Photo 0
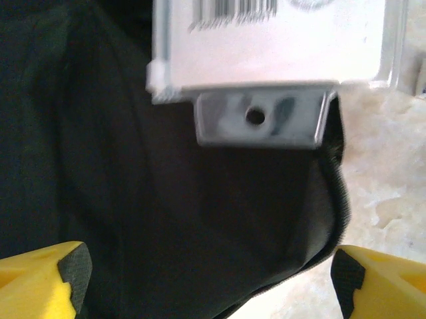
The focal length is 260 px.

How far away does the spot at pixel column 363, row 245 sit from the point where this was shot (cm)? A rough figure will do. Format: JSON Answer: {"result_cm": 29}
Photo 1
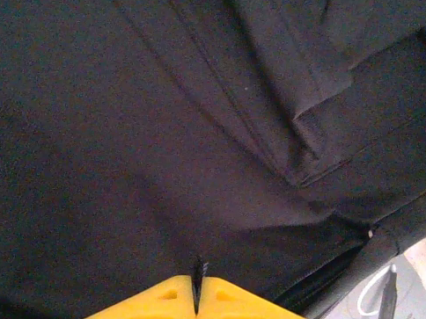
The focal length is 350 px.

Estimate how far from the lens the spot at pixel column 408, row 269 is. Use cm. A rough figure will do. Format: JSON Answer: {"result_cm": 29}
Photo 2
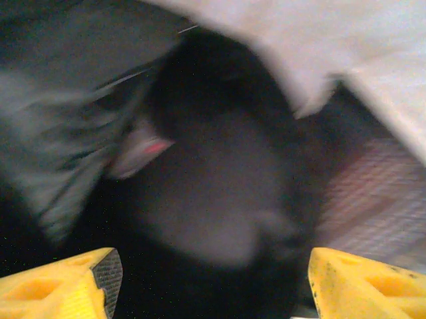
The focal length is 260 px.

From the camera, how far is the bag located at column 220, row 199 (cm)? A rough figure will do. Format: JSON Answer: {"result_cm": 29}
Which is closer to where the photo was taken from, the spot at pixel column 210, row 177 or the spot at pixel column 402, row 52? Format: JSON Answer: {"result": "spot at pixel column 402, row 52"}
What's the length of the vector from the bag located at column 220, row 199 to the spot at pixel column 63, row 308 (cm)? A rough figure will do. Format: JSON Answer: {"result_cm": 24}
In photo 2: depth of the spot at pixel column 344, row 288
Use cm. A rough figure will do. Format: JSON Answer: {"result_cm": 7}
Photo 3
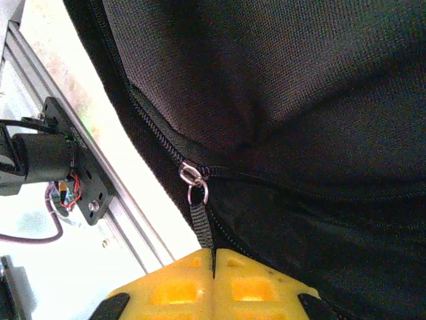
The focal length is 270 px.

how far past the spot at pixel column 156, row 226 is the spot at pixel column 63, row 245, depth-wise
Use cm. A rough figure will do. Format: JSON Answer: {"result_cm": 13}
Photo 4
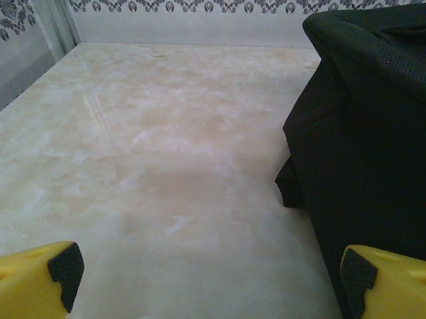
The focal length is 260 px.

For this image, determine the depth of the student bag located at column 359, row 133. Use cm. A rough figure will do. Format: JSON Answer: {"result_cm": 13}
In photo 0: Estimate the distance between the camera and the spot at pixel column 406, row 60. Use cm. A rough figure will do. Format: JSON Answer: {"result_cm": 33}
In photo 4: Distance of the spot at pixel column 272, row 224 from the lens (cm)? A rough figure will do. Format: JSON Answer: {"result_cm": 18}
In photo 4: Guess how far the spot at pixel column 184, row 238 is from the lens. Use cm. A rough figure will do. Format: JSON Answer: {"result_cm": 18}
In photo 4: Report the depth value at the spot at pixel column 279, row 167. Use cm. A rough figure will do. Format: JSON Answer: {"result_cm": 22}
